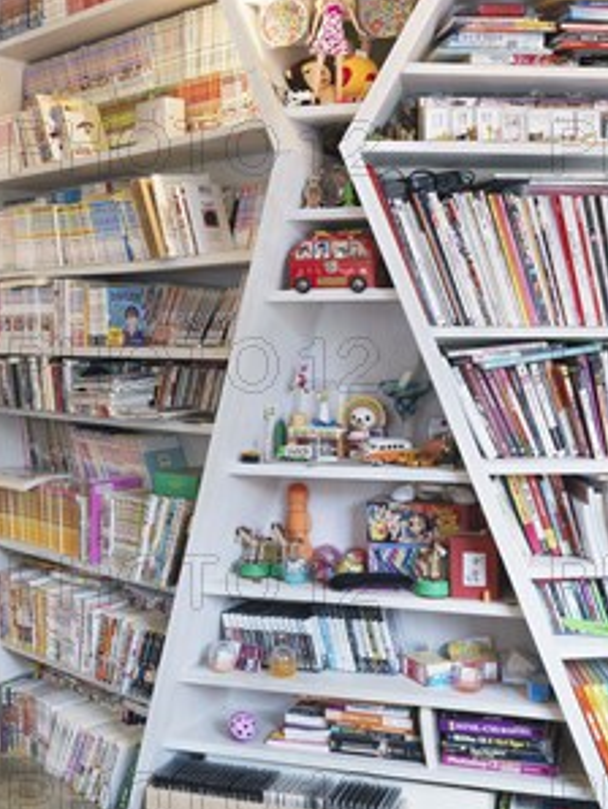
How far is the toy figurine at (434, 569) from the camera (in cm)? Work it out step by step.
Edge pixels: (434, 540), (434, 598)
Physical size: about 13.4 cm
Apparent size = 598 - 540 = 58 px
Focal length: about 1170 px
Distance = focal length * physical size / apparent size = 1170 * 13.4 / 58 = 270.3 cm
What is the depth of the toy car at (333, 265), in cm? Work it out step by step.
Edge pixels: (286, 261), (380, 260)
Physical size: about 21.7 cm
Apparent size = sqrt((380 - 286)^2 + (261 - 260)^2) = 94 px
Distance = focal length * physical size / apparent size = 1170 * 21.7 / 94 = 270.1 cm
